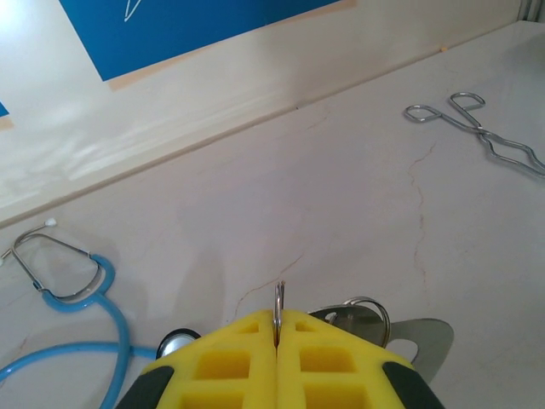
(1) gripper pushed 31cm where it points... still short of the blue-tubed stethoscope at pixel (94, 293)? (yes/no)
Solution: No.
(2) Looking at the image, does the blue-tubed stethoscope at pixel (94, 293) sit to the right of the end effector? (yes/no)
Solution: No.
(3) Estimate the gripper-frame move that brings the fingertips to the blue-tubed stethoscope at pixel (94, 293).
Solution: Left by 18.2cm, down by 15.2cm, forward by 19.0cm.
